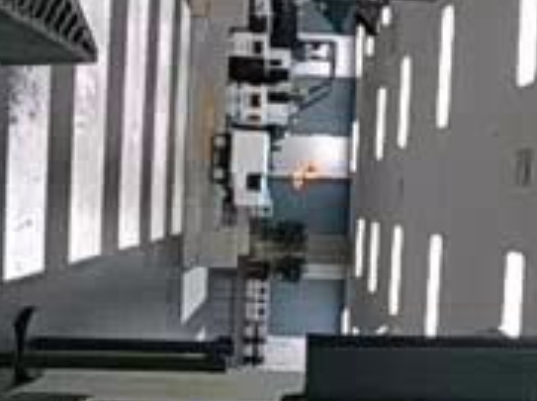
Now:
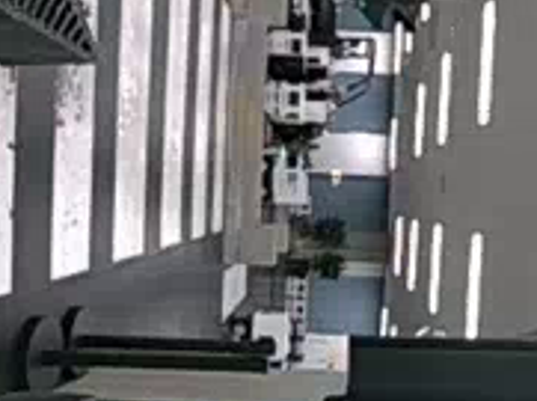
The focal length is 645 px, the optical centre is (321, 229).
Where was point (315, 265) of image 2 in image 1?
[276, 268]
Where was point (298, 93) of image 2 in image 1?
[259, 95]
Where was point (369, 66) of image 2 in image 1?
[331, 69]
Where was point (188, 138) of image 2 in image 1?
[147, 138]
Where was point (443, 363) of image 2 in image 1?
[399, 360]
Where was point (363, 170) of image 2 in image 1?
[324, 173]
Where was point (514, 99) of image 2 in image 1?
[471, 102]
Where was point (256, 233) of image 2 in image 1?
[216, 235]
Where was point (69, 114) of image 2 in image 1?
[23, 112]
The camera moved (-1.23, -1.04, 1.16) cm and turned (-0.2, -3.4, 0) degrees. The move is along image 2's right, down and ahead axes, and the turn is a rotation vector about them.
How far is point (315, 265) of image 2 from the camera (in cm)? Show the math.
Same point in image 1: (276, 268)
Lens distortion: small
With the camera's turn undone = (276, 268) rotated by (0.2, 3.4, 0) degrees = (314, 266)
Parallax in x = 314 - 315 = -1 px, too small to triangulate
Depth by eye ~ 1199.5 cm
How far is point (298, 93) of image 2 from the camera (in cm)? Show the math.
Same point in image 1: (259, 95)
Lens distortion: small
With the camera's turn undone = (259, 95) rotated by (0.2, 3.4, 0) degrees = (297, 93)
Parallax in x = 297 - 298 = -1 px, too small to triangulate
Depth by eye ~ 953.8 cm
